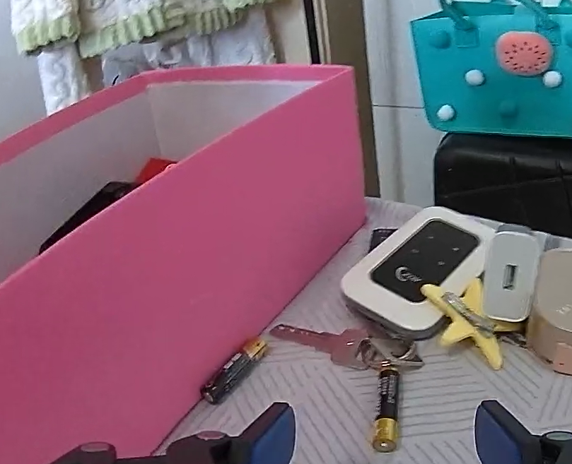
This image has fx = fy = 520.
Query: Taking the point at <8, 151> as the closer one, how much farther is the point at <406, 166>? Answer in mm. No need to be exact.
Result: My estimate is 808 mm.
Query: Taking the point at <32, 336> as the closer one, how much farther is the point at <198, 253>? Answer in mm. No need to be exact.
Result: My estimate is 67 mm.
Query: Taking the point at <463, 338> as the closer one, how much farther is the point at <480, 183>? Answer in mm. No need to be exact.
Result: My estimate is 565 mm.
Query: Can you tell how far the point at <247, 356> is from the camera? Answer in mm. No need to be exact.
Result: The camera is 262 mm from the point at <247, 356>.
